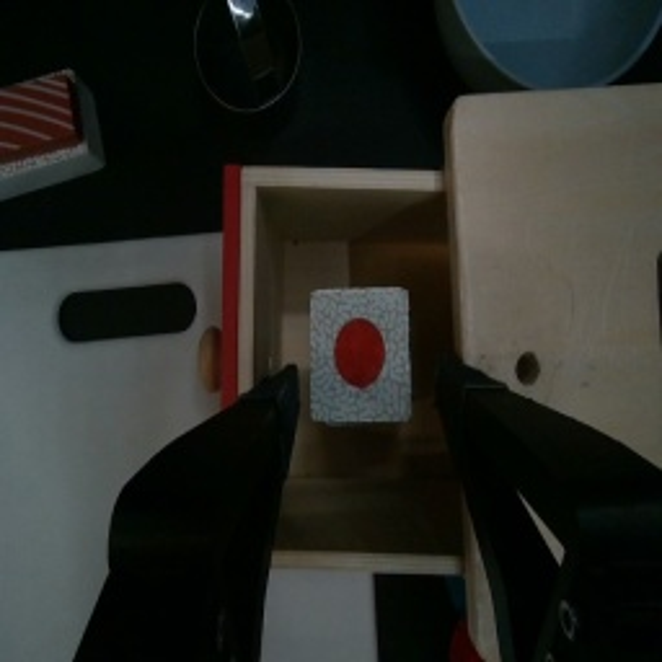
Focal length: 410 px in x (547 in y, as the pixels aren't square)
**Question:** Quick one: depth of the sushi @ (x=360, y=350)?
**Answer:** 156mm

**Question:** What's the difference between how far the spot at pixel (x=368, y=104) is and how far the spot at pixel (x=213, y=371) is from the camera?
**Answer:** 62mm

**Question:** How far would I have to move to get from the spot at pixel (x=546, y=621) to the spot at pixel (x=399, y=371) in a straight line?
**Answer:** 84mm

